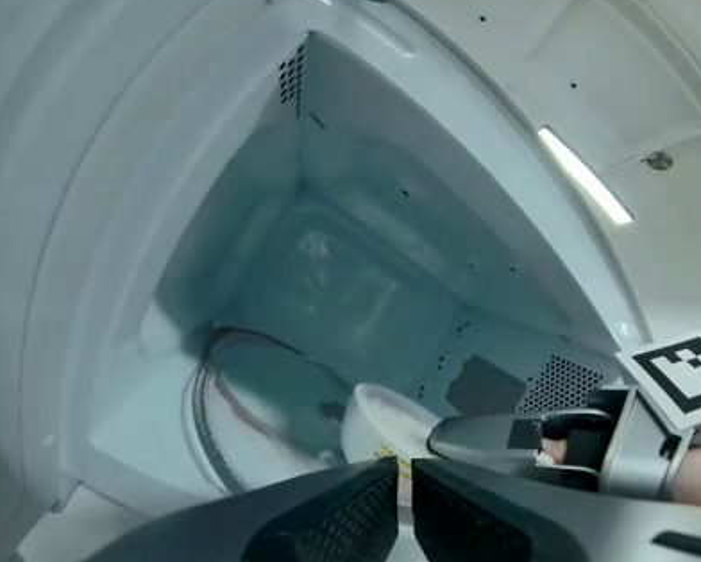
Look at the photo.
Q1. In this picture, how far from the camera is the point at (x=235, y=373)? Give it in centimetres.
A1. 20 centimetres, roughly.

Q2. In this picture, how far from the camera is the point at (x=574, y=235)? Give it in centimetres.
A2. 11 centimetres, roughly.

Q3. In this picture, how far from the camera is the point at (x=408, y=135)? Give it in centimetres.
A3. 11 centimetres, roughly.

